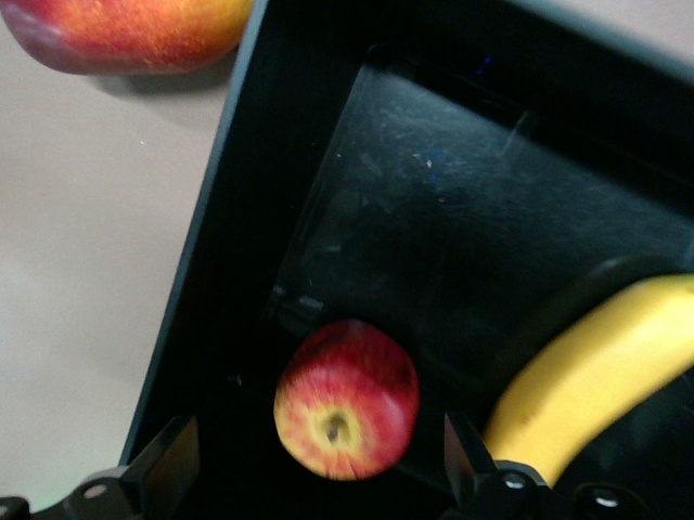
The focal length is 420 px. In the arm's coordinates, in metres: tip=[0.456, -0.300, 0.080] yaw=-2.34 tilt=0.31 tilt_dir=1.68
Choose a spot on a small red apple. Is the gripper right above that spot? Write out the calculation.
Small red apple: at (348, 387)
Where the gripper would land: (338, 385)
Error right in the image ≈ 0.005 m
Error up in the image ≈ -0.001 m
Image right, in the arm's axes = (cos(yaw), sin(yaw)) = (cos(-2.34), sin(-2.34)) = (-0.696, -0.718)
Image up, in the arm's axes = (-sin(yaw), cos(yaw)) = (0.718, -0.696)
Move = error right × image right + error up × image up = 0.005 × (-0.696, -0.718) + (-0.001) × (0.718, -0.696) = (-0.004, -0.003) m
Target = tip + move = (0.456, -0.300) + (-0.004, -0.003) = (0.452, -0.303) m
Distance to move = √((-0.004)² + (-0.003)²) = 0.005 m
Lined up (within 0.02 m)? 0.005 < 0.02, so yes
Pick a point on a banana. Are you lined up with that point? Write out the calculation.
Banana: at (632, 346)
Where the gripper would land: (338, 385)
Error right in the image ≈ 0.129 m
Error up in the image ≈ 0.015 m
Image right, in the arm's axes = (cos(yaw), sin(yaw)) = (cos(-2.34), sin(-2.34)) = (-0.696, -0.718)
Image up, in the arm's axes = (-sin(yaw), cos(yaw)) = (0.718, -0.696)
Move = error right × image right + error up × image up = 0.129 × (-0.696, -0.718) + 0.015 × (0.718, -0.696) = (-0.079, -0.103) m
Target = tip + move = (0.456, -0.300) + (-0.079, -0.103) = (0.377, -0.403) m
Distance to move = √((-0.079)² + (-0.103)²) = 0.130 m
Lined up (within 0.02 m)? 0.130 ≥ 0.02, so no
